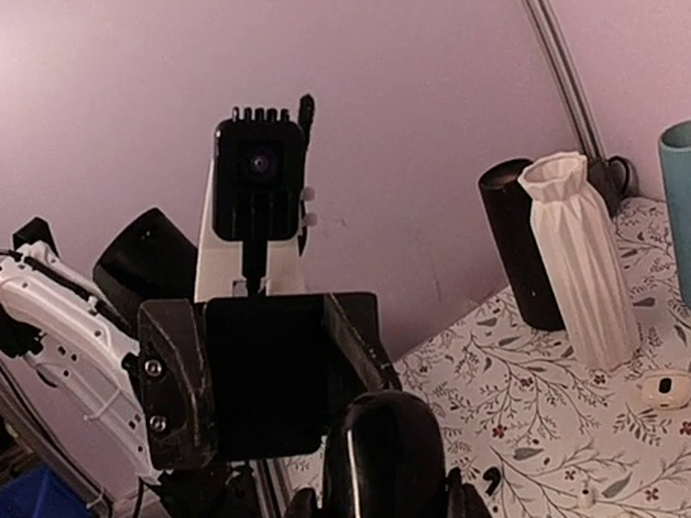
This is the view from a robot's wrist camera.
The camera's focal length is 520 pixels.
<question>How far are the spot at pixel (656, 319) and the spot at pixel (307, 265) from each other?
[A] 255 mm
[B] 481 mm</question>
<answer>B</answer>
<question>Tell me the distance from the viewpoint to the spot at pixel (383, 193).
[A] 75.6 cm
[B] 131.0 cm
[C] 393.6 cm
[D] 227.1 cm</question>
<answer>A</answer>
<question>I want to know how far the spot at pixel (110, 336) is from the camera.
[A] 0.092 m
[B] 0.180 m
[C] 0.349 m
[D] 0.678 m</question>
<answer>C</answer>
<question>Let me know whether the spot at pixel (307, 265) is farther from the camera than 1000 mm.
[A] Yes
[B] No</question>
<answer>B</answer>
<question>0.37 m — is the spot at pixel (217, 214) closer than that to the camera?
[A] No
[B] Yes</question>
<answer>B</answer>
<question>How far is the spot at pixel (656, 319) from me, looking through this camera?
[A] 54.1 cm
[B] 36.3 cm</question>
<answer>A</answer>
